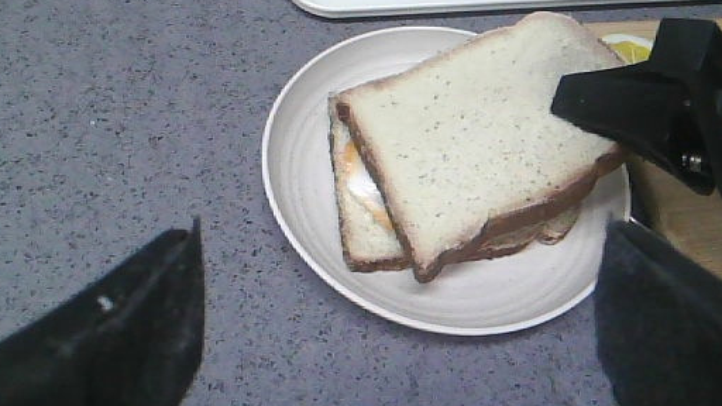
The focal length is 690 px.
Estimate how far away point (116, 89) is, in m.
0.401
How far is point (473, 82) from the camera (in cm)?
36.1
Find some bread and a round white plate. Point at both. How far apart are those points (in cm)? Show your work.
Bread: pixel (470, 160), depth ≈ 33.8 cm
Round white plate: pixel (519, 291), depth ≈ 34.8 cm
Gap in the image plane ≈ 7.1 cm
Depth gap = 34.8 − 33.8 = 1.0 cm
Total distance = √(gap in the image plane² + depth gap²) = √(7.1² + 1.0²) = 7.2 cm
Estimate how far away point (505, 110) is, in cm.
34.9
